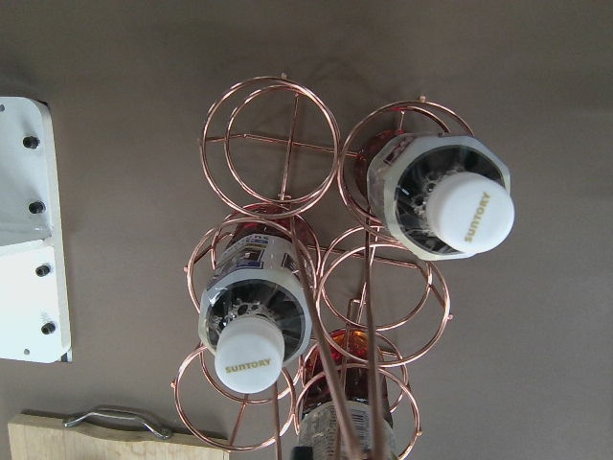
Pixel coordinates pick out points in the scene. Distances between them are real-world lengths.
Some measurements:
[request] how far apart point x=72, y=444 and point x=460, y=160
[reply] About 47 cm apart.
[request] Pick the nearer of point x=268, y=35 and point x=72, y=444.
[reply] Going with point x=268, y=35.
[request] what is distance of point x=518, y=314 to the camera
[reply] It's roughly 40 cm from the lens.
[request] Where along the depth axis is point x=23, y=384, counting from the camera?
[reply] Roughly 47 cm from the viewpoint.
[request] Depth reading at point x=83, y=143?
[reply] It's roughly 41 cm from the lens.
[request] From the camera, how far is point x=460, y=160?
[reply] It's about 21 cm away.
[request] Depth reading at point x=425, y=299?
[reply] Its depth is about 40 cm.
